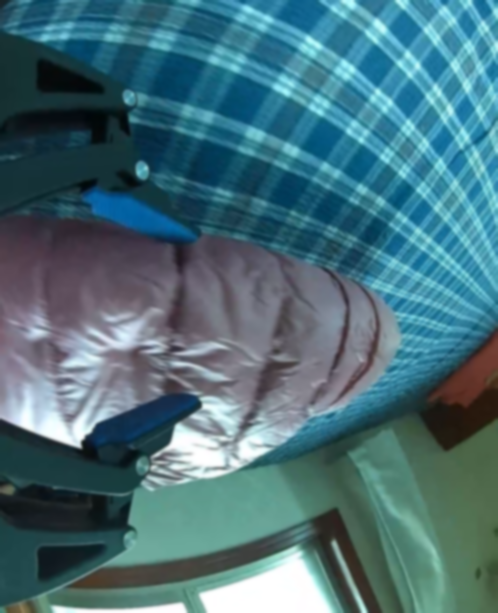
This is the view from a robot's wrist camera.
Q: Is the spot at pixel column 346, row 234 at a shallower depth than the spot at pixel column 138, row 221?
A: nope
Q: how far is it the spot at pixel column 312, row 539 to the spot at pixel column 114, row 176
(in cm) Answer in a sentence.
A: A straight line from the spot at pixel column 312, row 539 to the spot at pixel column 114, row 176 would be 113.4 centimeters long.
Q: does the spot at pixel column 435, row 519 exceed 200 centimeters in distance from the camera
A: nope
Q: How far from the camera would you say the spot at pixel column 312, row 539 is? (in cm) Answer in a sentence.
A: The scene depth at the spot at pixel column 312, row 539 is 70.8 centimeters.
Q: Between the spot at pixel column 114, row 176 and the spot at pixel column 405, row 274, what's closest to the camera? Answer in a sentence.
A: Looking at the spot at pixel column 114, row 176 and the spot at pixel column 405, row 274, the camera sits closer to the spot at pixel column 114, row 176.
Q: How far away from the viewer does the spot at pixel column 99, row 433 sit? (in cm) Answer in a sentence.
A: The distance between the camera and the spot at pixel column 99, row 433 comes out to 6.9 centimeters.
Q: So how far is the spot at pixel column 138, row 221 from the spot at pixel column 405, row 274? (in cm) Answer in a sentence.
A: The 3D distance between the spot at pixel column 138, row 221 and the spot at pixel column 405, row 274 comes to 34.0 centimeters.
